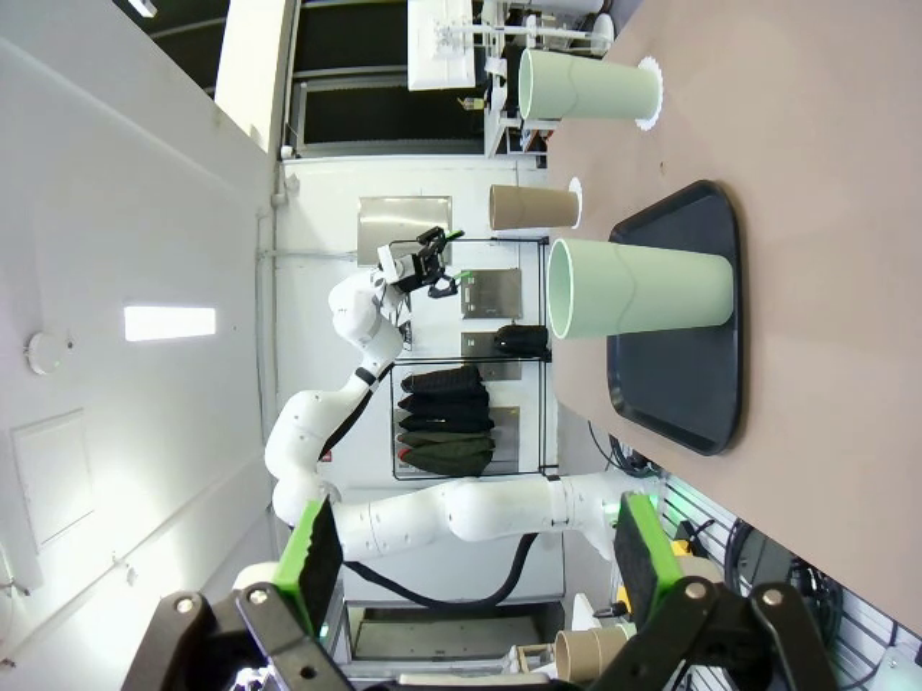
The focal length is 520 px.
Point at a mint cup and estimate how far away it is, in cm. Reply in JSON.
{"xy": [610, 288], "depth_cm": 39.8}
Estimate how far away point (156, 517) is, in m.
2.371
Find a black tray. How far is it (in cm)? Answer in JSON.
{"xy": [673, 380], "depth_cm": 55.2}
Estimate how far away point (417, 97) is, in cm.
439.5
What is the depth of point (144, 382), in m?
2.425
